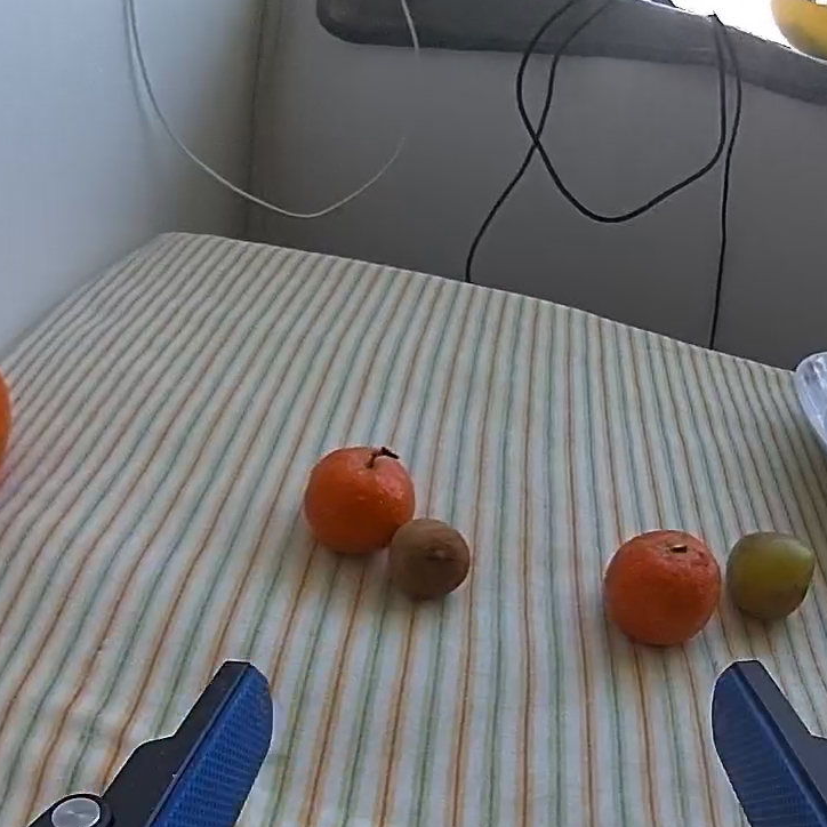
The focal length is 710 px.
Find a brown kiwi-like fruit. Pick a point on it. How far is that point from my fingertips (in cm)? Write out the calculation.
Where the fingertips would meet: pixel (491, 668), depth: about 13.1 cm
Brown kiwi-like fruit: pixel (426, 556), depth: about 21.1 cm
Ahead = object depth - fingertip depth = 21.1 - 13.1 = 8.0 cm
Right of the fingertips: about -2.0 cm
Down from the fingertips: about -1.3 cm
Straight-line distance = sqrt(ahead^2 + right^2 + down^2) = sqrt(8.0^2 + (-2.0)^2 + (-1.3)^2) = 8.3 cm
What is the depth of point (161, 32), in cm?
31.7
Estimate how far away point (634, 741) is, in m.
0.19
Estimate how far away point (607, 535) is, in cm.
26.2
